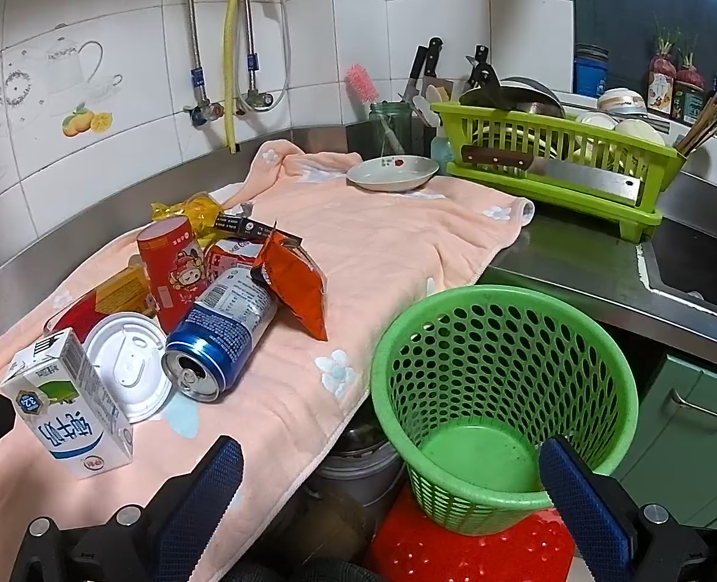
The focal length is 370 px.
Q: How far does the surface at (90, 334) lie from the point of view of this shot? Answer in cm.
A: 26.6 cm
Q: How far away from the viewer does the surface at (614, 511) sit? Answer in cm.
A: 5.4 cm
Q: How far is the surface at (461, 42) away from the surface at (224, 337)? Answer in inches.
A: 34.6 in
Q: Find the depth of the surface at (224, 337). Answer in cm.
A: 26.4 cm
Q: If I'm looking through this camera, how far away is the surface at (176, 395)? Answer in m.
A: 0.285 m
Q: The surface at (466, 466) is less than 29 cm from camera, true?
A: no
